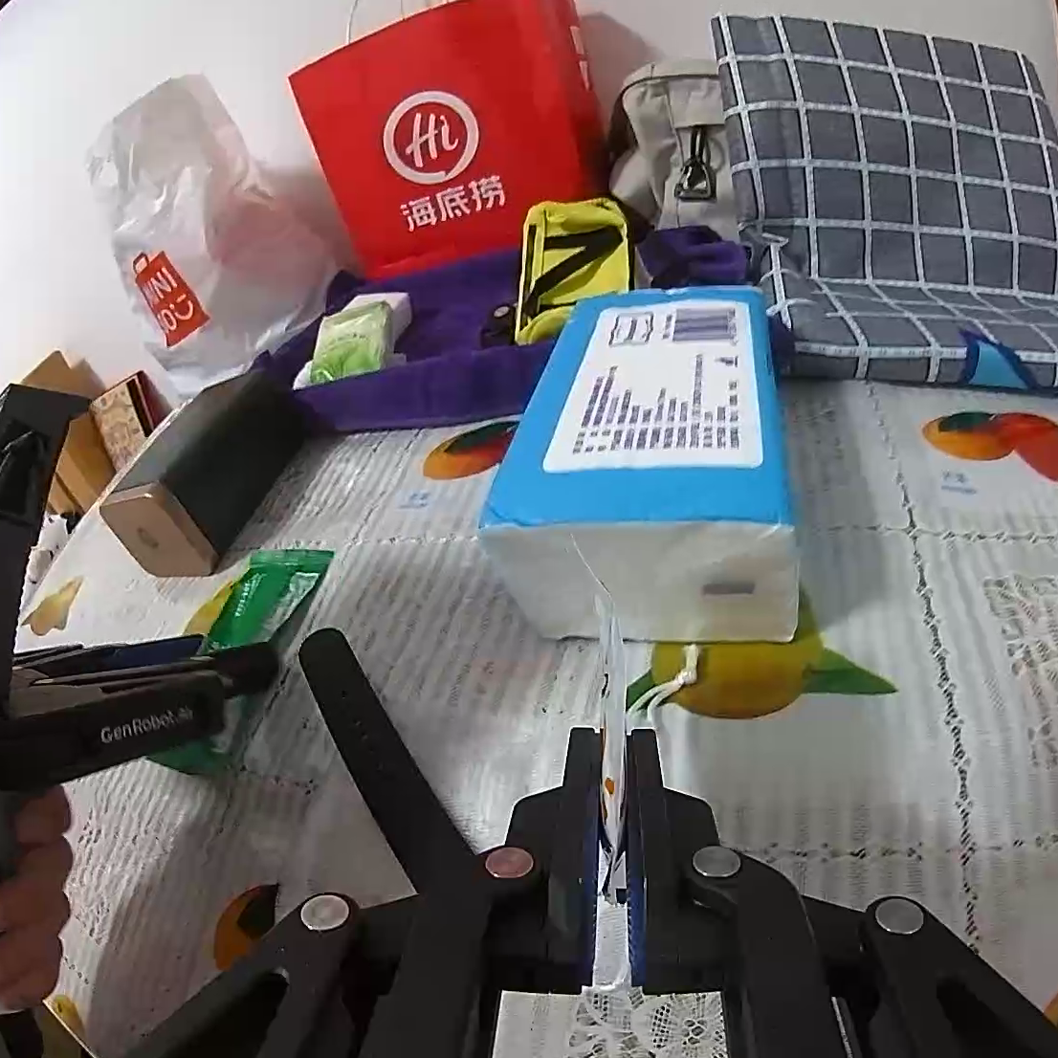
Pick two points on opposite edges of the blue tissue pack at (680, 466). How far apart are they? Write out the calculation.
True size ≈ 8.5 cm
Edges: (495, 474), (786, 463)
Apparent size = √((786 - 495)² + (474 - 463)²) = 291 px
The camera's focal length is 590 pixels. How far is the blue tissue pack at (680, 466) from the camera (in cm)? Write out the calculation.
Distance from the camera = focal length × true size / apparent size = 590 × 8.5 / 291 = 17.2 cm
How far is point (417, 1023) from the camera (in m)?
0.04
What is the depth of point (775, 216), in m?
0.31
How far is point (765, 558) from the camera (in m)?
0.15
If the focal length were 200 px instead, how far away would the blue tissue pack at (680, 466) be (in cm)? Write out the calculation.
Distance from the camera = focal length × true size / apparent size = 200 × 8.5 / 291 = 5.8 cm
